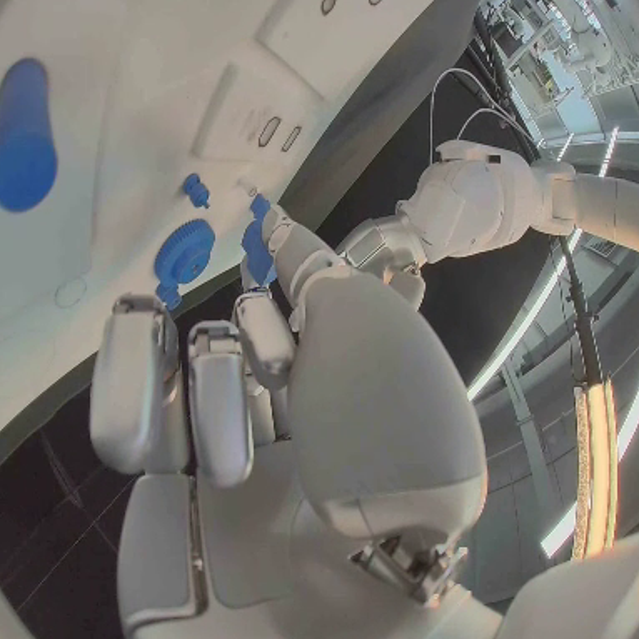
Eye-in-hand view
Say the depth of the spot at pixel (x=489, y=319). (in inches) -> 40.8 inches
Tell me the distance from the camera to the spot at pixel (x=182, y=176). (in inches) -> 4.8 inches
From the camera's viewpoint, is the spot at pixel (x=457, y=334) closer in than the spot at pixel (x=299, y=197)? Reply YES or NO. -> NO
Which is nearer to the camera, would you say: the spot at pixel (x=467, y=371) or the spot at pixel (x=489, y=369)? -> The spot at pixel (x=467, y=371)
